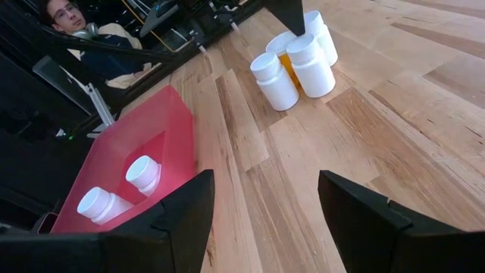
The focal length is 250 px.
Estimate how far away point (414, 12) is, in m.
0.32
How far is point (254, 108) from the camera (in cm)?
37.3
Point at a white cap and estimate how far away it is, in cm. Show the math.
Pixel: (265, 64)
Edges: (253, 74), (278, 59)
Span in pixels = sqrt((278 - 253)^2 + (74 - 59)^2) = 29 px
True span: about 3.5 cm
Distance from the camera = focal length * true span / span in pixels = 250 * 3.5 / 29 = 30.2 cm
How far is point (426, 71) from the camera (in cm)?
25.1
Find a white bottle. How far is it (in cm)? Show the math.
Pixel: (312, 68)
Edges: (297, 37), (324, 95)
Span in pixels = sqrt((324 - 297)^2 + (95 - 37)^2) = 64 px
True span: about 7.7 cm
Distance from the camera = focal length * true span / span in pixels = 250 * 7.7 / 64 = 30.1 cm
